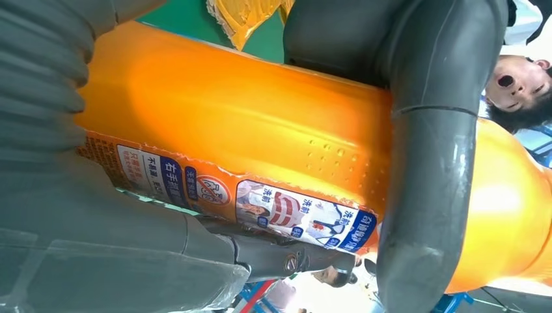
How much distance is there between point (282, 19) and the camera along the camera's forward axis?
501 millimetres

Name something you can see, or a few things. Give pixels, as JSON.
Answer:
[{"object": "held orange bottle", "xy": [260, 144]}]
